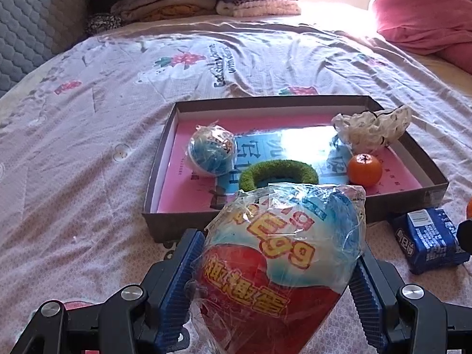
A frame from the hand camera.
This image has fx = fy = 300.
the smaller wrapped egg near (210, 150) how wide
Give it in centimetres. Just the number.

5.1

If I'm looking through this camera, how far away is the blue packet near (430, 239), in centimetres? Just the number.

22.2

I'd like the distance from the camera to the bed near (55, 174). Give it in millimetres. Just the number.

293

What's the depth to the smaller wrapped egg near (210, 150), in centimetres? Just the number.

28.0

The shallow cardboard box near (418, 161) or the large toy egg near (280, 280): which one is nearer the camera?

large toy egg

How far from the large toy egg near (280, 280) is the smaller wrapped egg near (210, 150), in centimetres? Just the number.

21.7

